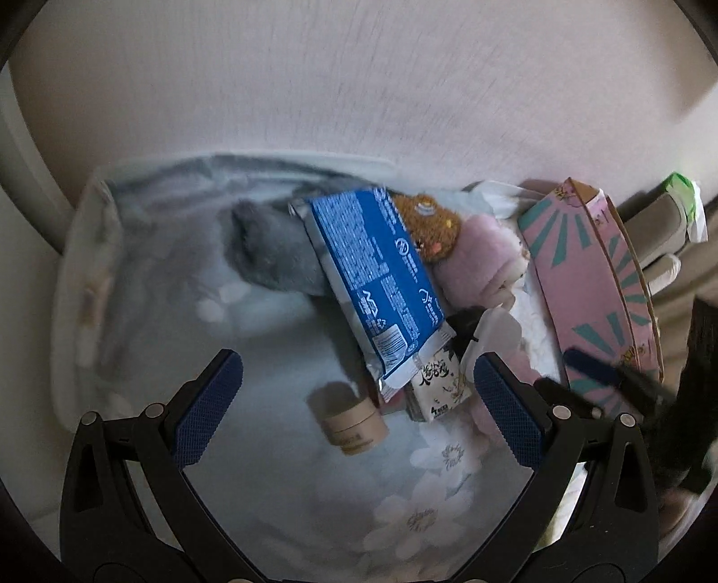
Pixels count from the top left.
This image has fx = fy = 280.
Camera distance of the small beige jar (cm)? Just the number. 15.6
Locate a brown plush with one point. [431, 228]
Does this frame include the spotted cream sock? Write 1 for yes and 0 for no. 0
